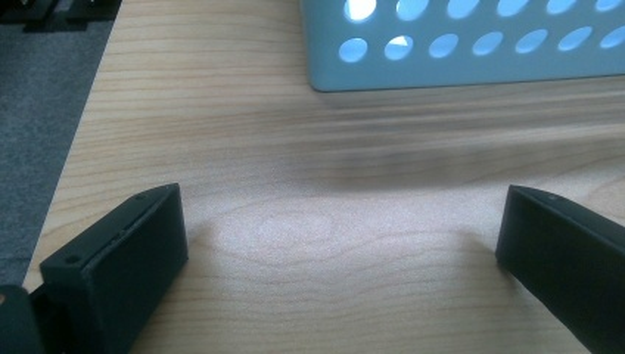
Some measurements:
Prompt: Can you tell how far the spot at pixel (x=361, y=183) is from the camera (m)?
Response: 0.116 metres, roughly.

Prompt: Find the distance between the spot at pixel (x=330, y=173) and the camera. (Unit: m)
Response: 0.118 metres.

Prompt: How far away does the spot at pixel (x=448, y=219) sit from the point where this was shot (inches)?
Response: The camera is 4.3 inches from the spot at pixel (x=448, y=219).

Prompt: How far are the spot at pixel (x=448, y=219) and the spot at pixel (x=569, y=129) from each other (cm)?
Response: Somewhere around 6.7 centimetres.

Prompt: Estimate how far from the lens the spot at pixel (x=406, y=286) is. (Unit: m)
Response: Roughly 0.099 metres from the viewpoint.

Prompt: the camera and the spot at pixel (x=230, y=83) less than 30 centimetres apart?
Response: yes

